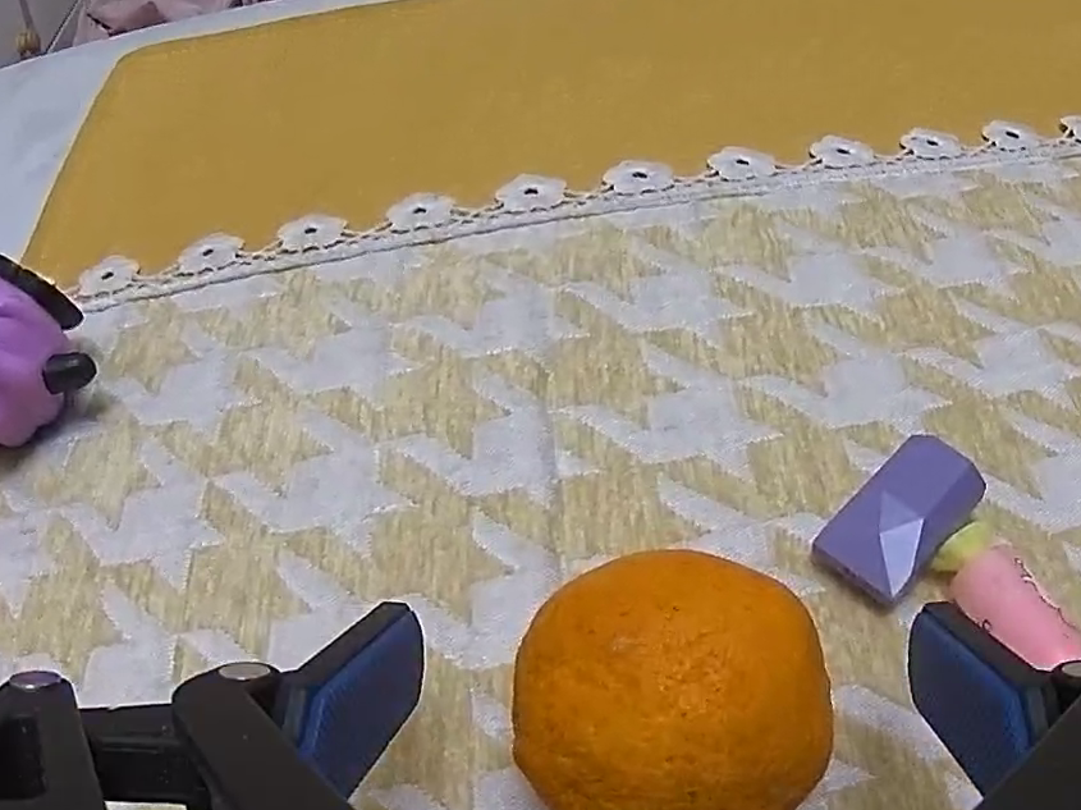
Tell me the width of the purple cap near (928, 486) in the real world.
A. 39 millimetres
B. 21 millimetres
B
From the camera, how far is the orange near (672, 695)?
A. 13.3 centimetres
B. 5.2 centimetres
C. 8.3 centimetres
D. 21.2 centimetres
A
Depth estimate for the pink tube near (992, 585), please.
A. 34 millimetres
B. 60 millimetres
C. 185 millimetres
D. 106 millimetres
C
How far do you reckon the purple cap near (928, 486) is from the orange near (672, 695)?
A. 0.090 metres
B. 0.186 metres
A
